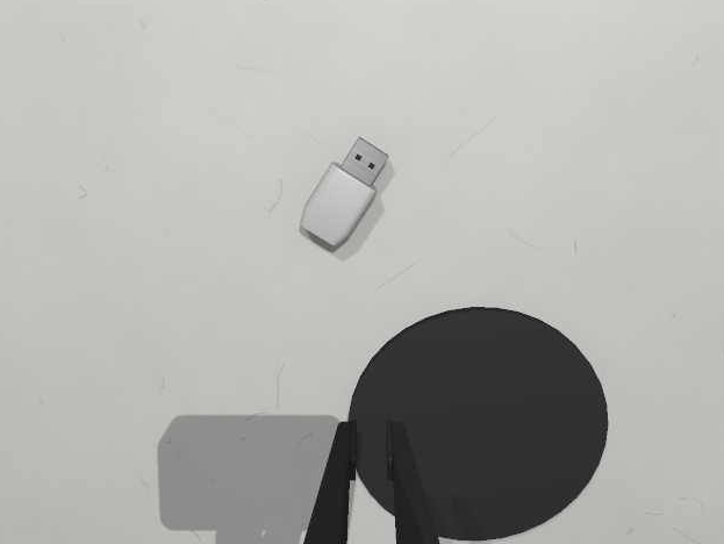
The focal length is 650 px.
1. Please report the distance between the lens and the USB stick at x=344, y=193.
[a] 0.135 m
[b] 0.221 m
[c] 0.082 m
b
2. What's the distance from my viewpoint to the coaster at x=484, y=420?
[a] 1.108 m
[b] 2.321 m
[c] 0.529 m
[d] 0.252 m
d
3. How far does the camera sit from point x=47, y=407?
[a] 0.146 m
[b] 0.258 m
b
4. Give the depth of point x=7, y=303 relative to the camera.
[a] 0.747 m
[b] 0.141 m
[c] 0.428 m
[d] 0.246 m
d
5. Estimate the camera's range to point x=163, y=383.
[a] 0.254 m
[b] 0.440 m
a
